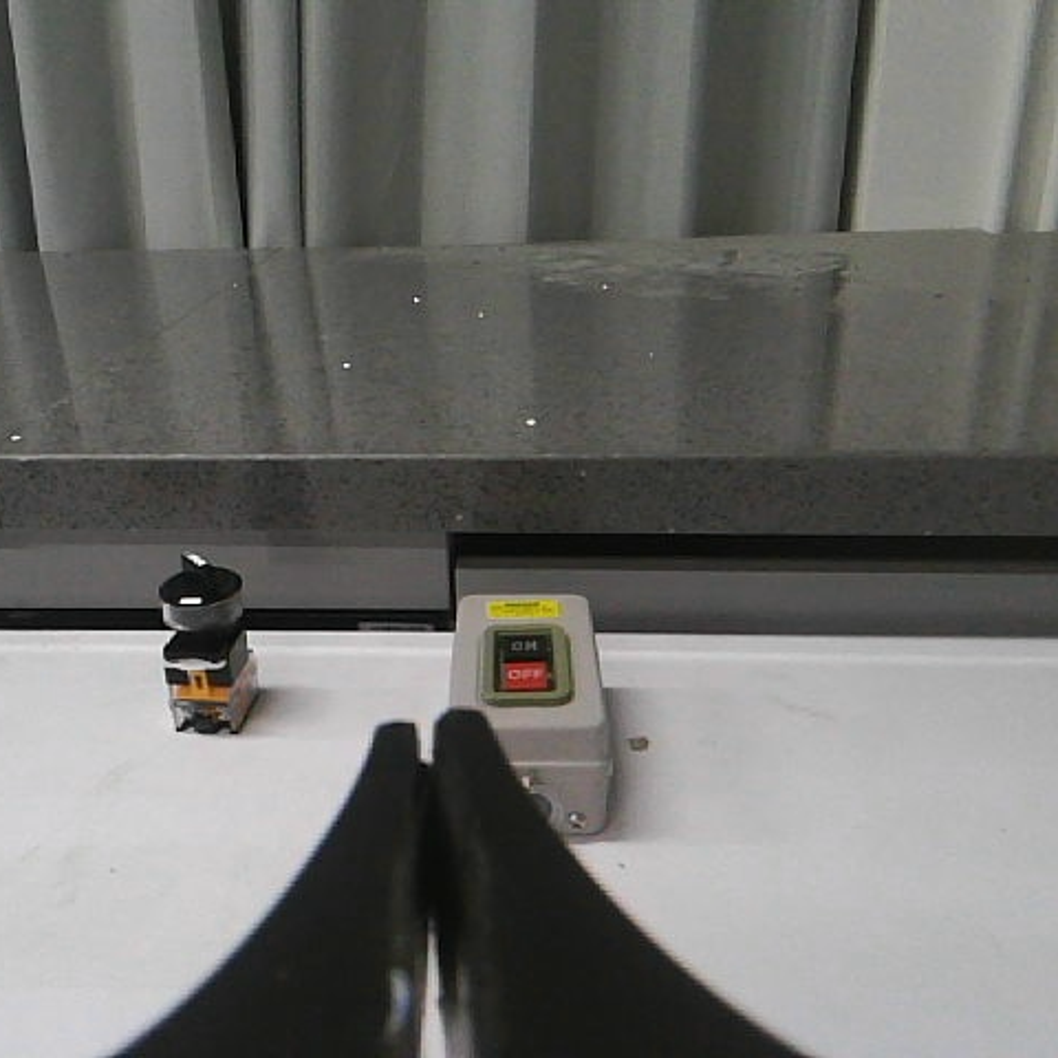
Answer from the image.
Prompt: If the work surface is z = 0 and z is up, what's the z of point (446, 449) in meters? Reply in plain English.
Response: Measured up from the work surface, point (446, 449) is at 0.094 m.

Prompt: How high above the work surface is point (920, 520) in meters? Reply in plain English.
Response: Measured up from the work surface, point (920, 520) is at 0.064 m.

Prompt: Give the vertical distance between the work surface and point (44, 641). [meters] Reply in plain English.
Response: Relative to the work surface, the height of point (44, 641) is 0.000 m.

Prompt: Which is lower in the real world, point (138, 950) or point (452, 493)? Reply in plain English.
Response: The one that's lower is point (138, 950).

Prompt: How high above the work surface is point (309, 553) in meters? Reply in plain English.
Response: Measured up from the work surface, point (309, 553) is at 0.038 m.

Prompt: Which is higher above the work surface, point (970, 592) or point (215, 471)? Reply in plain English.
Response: The one that's higher is point (215, 471).

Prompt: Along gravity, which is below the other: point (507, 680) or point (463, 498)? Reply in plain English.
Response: Of point (507, 680) and point (463, 498), point (507, 680) is lower.

